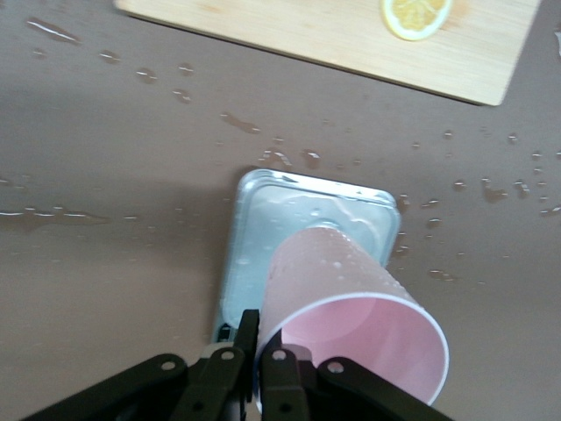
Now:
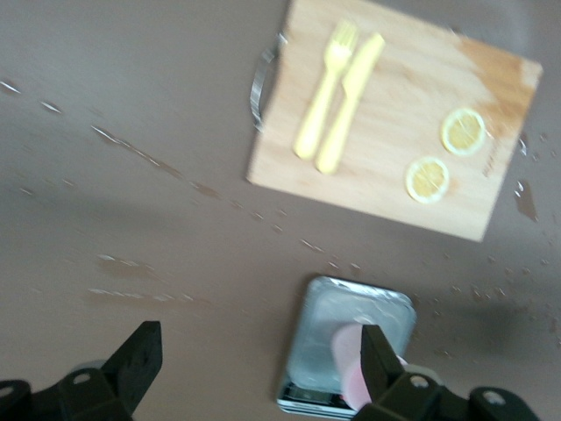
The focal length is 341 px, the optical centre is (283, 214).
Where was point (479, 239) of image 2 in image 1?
[498, 103]
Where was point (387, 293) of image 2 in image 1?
[357, 190]
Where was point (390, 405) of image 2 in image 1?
on the gripper
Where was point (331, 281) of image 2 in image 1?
[272, 174]
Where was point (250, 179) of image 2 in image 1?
[120, 4]
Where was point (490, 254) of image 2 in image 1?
[512, 130]
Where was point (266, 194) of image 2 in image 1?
[155, 36]
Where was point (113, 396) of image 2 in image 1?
on the gripper
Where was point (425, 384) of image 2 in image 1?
on the gripper
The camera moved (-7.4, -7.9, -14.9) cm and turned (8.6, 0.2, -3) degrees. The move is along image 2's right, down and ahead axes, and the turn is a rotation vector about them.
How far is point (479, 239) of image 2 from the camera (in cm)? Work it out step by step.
Same point in image 1: (498, 103)
Lens distortion: small
Corrected for the turn = (498, 103) rotated by (-8.6, -0.2, 3) degrees = (493, 168)
Disparity in y = 168 - 239 = -71 px
Pixels from centre = 168 - 214 = -46 px
Depth = (focal length * move down - pixels from centre * move ahead) / disparity = (341 * (-7.9) - (-46) * (-14.9)) / (-71) = (-2693.9 - 685.4) / (-71) = -3379.3 / (-71) = 47.6 cm
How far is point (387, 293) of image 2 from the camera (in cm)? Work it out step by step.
Same point in image 1: (357, 190)
Lens distortion: small
Corrected for the turn = (357, 190) rotated by (-8.6, -0.2, 3) degrees = (356, 245)
Disparity in y = 245 - 293 = -48 px
Pixels from centre = 245 - 214 = 31 px
Depth = (focal length * move down - pixels from centre * move ahead) / disparity = (341 * (-7.9) - 31 * (-14.9)) / (-48) = (-2693.9 - (-461.9)) / (-48) = -2232 / (-48) = 46.5 cm
